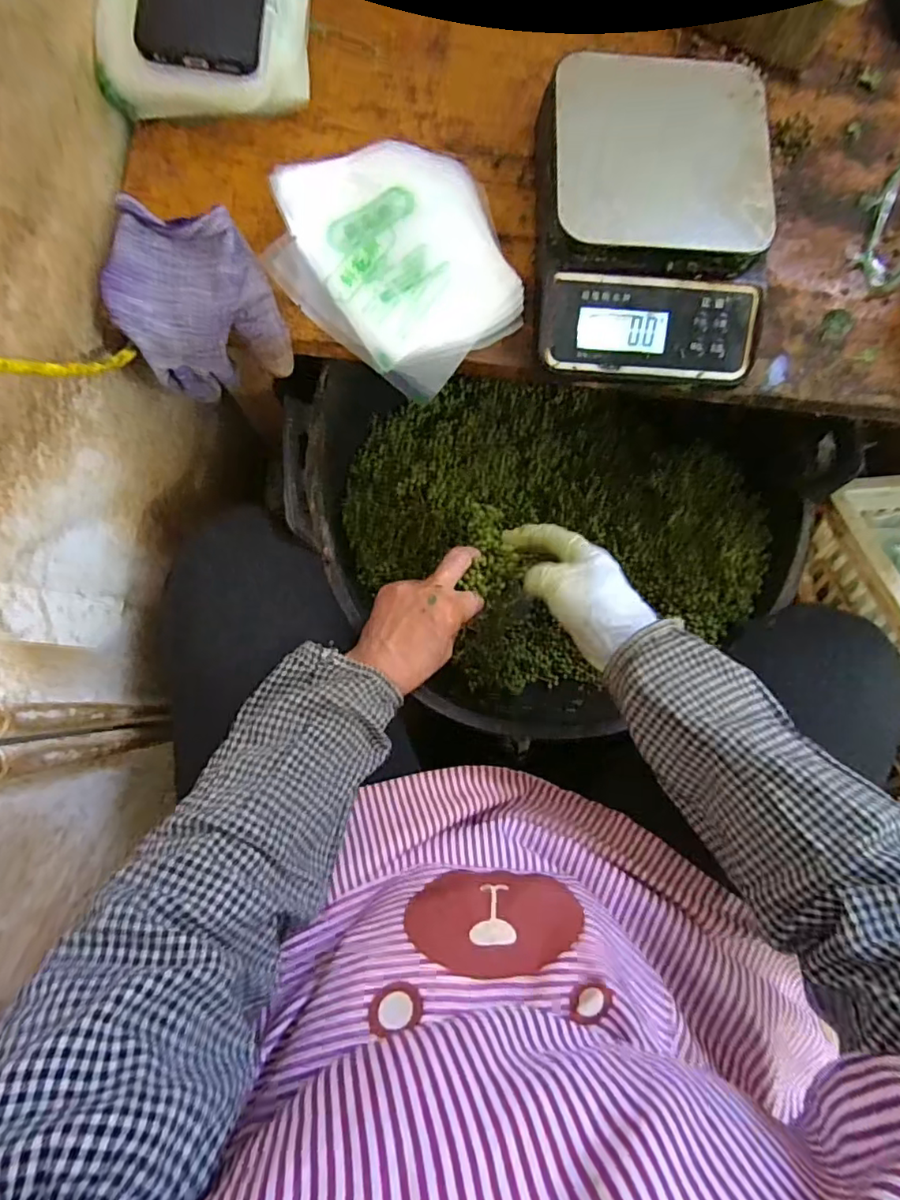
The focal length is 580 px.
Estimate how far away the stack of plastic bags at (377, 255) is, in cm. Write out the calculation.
Endpoints: (273, 170), (445, 384)
Physical size: about 19.0 cm
Apparent size = sqrt((445 - 273)^2 + (384 - 170)^2) = 275 px
Depth = focal length * physical size / apparent size = 580 * 19.0 / 275 = 40.1 cm
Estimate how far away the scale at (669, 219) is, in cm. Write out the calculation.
Endpoints: (654, 56), (654, 381)
Physical size: about 22.3 cm
Apparent size = 381 - 56 = 325 px
Depth = focal length * physical size / apparent size = 580 * 22.3 / 325 = 39.8 cm
